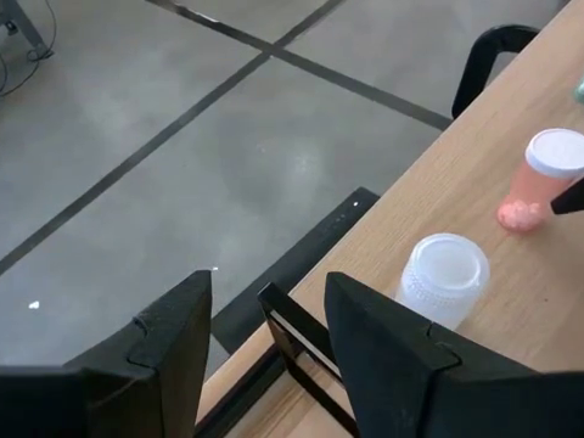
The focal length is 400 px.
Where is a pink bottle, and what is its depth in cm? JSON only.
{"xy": [560, 156], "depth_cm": 18.3}
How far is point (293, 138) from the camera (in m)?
1.63
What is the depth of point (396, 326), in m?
0.07
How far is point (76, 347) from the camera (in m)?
1.33
